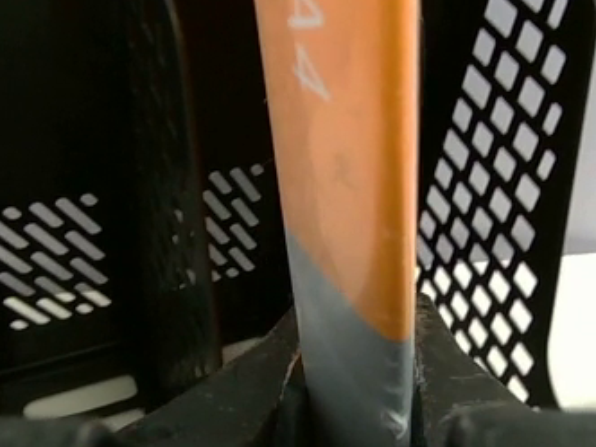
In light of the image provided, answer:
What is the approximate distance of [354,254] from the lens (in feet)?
0.256

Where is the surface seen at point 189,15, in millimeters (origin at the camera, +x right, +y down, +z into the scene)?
(-42, -83, 290)

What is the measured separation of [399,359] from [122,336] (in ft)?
1.137

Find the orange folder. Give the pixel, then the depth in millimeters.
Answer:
(334,60), 67 millimeters

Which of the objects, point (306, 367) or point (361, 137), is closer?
point (361, 137)

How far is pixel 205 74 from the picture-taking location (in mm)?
313

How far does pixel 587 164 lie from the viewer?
484 mm

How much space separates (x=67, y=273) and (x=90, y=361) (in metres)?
0.070

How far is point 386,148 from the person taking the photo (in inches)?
2.69

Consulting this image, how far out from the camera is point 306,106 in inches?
2.88

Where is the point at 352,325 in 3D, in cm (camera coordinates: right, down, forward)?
(0.7, 1.2, 8.5)

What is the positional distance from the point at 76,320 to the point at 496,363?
22.4 centimetres

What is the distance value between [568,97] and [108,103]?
18.9 cm

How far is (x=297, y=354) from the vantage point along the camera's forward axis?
0.346ft

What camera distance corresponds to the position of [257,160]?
1.169 ft

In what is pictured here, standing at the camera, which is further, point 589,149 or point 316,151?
point 589,149

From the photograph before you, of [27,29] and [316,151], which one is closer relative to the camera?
[316,151]

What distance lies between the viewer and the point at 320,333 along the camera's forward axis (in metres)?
0.091
